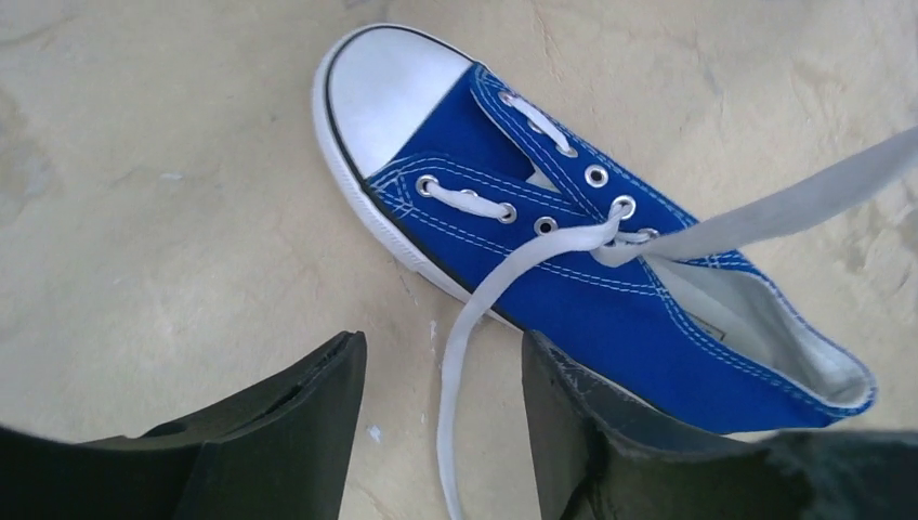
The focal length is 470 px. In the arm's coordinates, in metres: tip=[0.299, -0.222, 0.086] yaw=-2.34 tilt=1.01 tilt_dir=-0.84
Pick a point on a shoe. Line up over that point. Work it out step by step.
Shoe: at (488, 197)
Where the gripper would land: (431, 343)
Error right in the image ≈ 0.020 m
Error up in the image ≈ 0.058 m
Image right, in the arm's axes = (cos(yaw), sin(yaw)) = (cos(-2.34), sin(-2.34)) = (-0.696, -0.718)
Image up, in the arm's axes = (-sin(yaw), cos(yaw)) = (0.718, -0.696)
Move = error right × image right + error up × image up = 0.020 × (-0.696, -0.718) + 0.058 × (0.718, -0.696) = (0.028, -0.055) m
New position = tip + move = (0.299, -0.222) + (0.028, -0.055) = (0.327, -0.277) m
Length of the move = √(0.028² + (-0.055)²) = 0.062 m
Lined up before the move (within 0.02 m)? 0.062 ≥ 0.02, so no
